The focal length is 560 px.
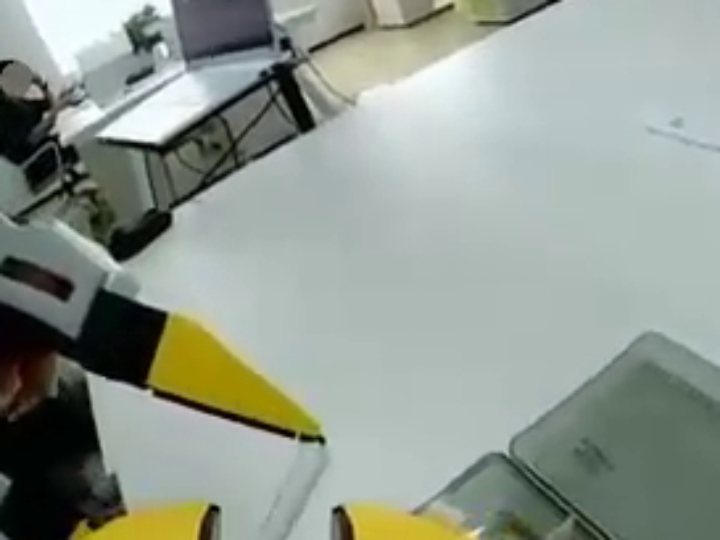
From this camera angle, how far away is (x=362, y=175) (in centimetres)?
64.0

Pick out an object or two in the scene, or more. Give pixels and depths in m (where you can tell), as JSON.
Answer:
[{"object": "white table", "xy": [634, 198], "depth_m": 0.428}, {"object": "divider", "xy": [283, 514]}]

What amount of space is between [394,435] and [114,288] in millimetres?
229

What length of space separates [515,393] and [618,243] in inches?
6.12

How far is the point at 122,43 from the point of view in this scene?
2449mm

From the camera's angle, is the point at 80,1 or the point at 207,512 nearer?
the point at 207,512

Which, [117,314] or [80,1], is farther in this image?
[80,1]

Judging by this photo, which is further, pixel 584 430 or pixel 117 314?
pixel 584 430

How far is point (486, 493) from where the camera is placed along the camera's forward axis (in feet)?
0.81

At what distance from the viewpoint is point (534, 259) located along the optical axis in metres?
0.42

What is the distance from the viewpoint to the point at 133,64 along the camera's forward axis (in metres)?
2.41

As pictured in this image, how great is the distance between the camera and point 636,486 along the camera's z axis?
0.712ft

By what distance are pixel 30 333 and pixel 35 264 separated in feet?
0.06

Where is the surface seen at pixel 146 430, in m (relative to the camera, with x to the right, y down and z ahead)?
(-0.161, 0.126, 0.395)

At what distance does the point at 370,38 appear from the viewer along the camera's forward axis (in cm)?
426.5

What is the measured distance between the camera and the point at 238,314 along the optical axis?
1.599 feet

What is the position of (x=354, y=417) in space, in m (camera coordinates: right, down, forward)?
(-0.001, 0.094, 0.347)

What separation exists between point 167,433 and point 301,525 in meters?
0.15
